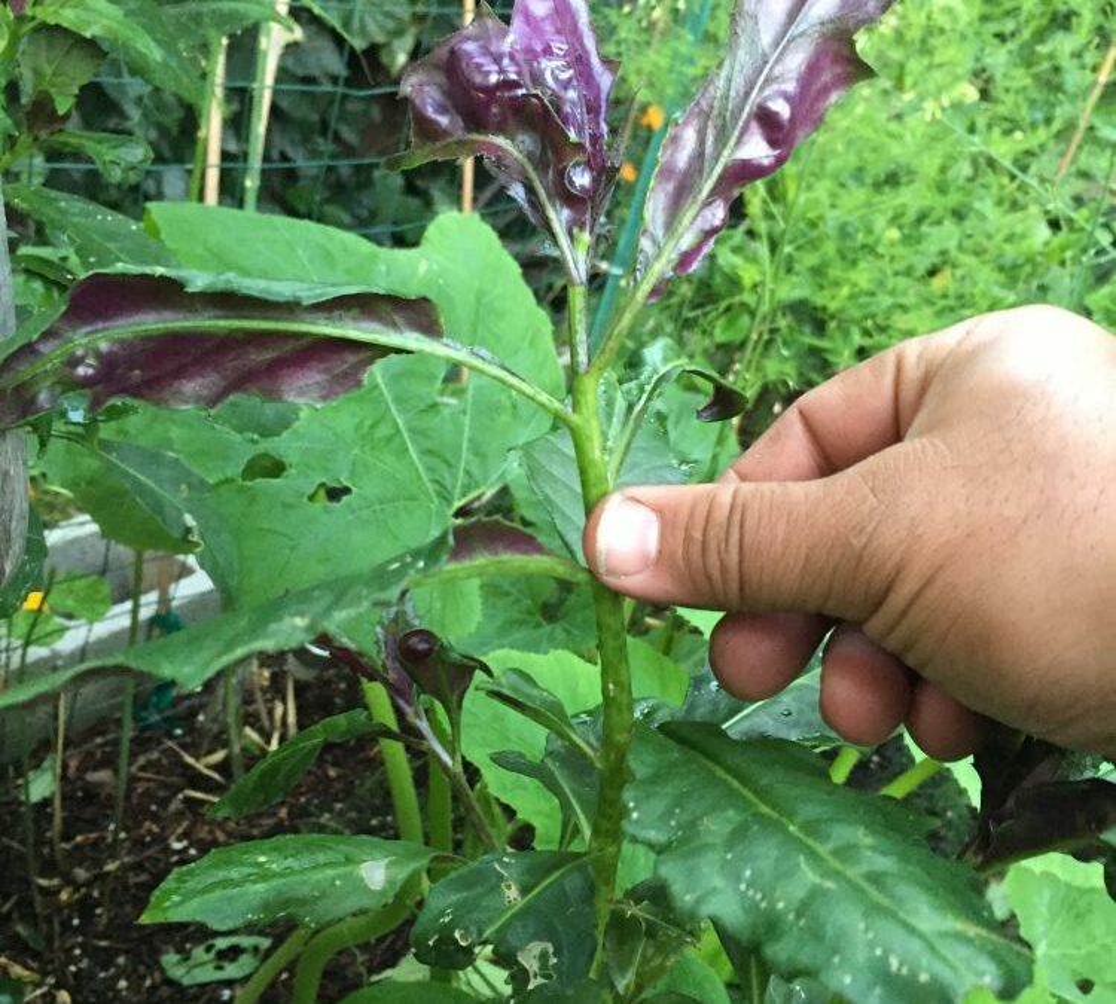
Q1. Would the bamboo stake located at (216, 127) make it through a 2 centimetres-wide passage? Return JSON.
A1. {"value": true}

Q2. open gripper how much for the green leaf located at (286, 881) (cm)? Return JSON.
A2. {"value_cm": 2.0}

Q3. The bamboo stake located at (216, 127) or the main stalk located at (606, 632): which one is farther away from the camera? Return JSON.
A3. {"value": "bamboo stake"}

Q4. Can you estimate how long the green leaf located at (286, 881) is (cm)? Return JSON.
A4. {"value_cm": 6.8}

